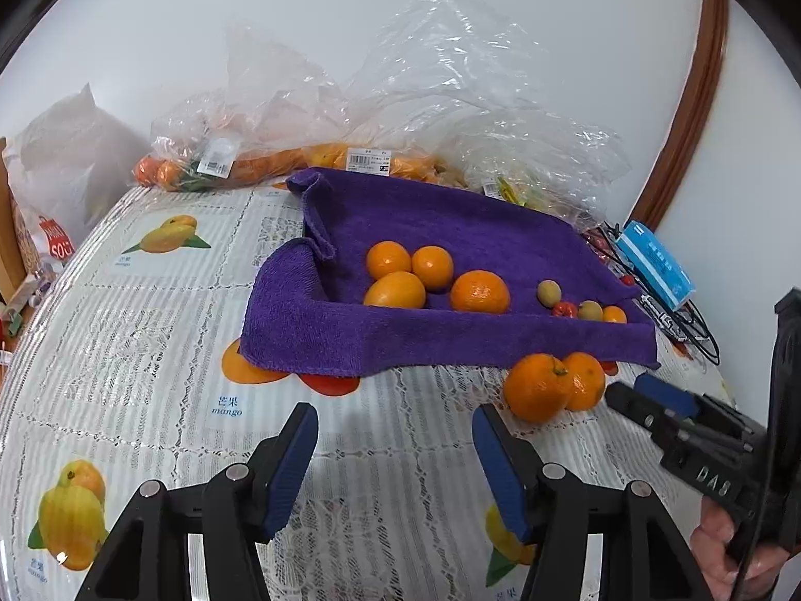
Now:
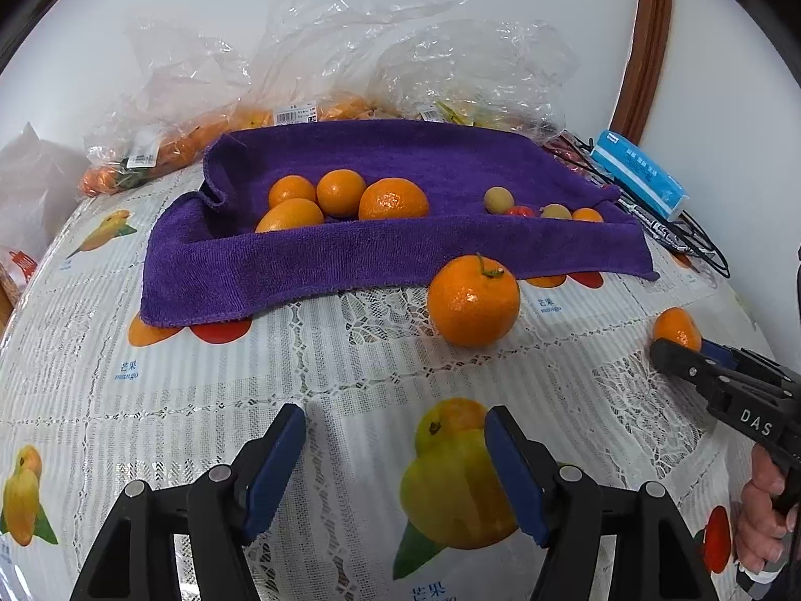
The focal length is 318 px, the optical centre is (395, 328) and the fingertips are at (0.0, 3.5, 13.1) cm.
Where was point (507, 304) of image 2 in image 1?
[565, 394]
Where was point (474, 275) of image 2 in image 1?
[547, 372]
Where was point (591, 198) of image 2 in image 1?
[617, 294]
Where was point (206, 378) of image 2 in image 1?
[323, 427]
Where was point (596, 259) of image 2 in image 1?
[617, 351]
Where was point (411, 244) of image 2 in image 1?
[499, 335]
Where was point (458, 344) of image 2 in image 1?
[522, 418]
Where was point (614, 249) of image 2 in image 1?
[631, 344]
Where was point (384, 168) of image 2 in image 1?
[454, 240]
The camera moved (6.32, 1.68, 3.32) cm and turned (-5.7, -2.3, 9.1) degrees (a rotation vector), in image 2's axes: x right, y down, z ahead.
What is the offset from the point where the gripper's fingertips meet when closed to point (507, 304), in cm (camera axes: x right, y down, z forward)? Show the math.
Match in image 1: (565, 394)
Lens distortion: too large to triangulate
Estimated depth ≈ 13.2 cm
Right of the camera ≈ 4.9 cm
Down from the camera ≈ -1.1 cm
From the fingertips = (right, down, depth) - fingertips = (4.9, -1.1, 13.2) - (0.0, 3.5, 13.1) = (4.9, -4.6, 0.1) cm
If I closed now, would that point be between the fingertips? no
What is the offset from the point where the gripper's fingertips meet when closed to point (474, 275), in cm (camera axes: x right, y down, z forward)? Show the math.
Match in image 1: (547, 372)
Lens distortion: too large to triangulate
Estimated depth ≈ 13.1 cm
Right of the camera ≈ 3.4 cm
Down from the camera ≈ -2.3 cm
From the fingertips = (right, down, depth) - fingertips = (3.4, -2.3, 13.1) - (0.0, 3.5, 13.1) = (3.4, -5.8, 0.0) cm
If I closed now, would that point be between the fingertips? no
